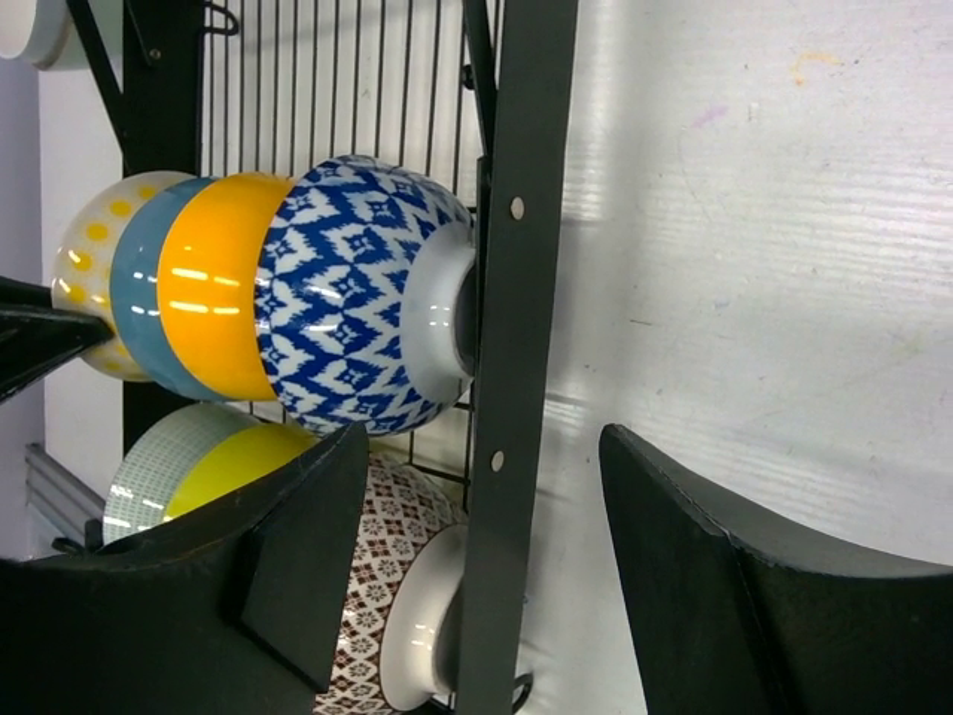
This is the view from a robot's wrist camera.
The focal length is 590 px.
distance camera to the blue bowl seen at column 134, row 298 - 9.5 inches.
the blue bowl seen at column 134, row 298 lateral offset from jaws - 5.7 inches left.
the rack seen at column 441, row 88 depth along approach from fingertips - 8.0 inches.
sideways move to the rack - 0.9 inches left.
